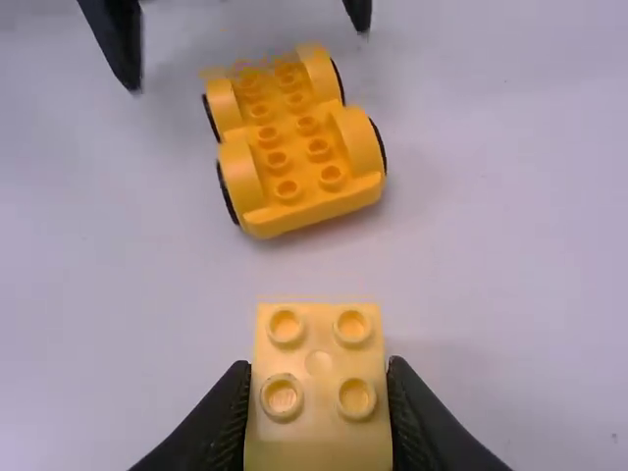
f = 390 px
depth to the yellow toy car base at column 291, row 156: 147 mm
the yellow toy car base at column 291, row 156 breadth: 56 mm
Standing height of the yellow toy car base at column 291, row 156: 33 mm
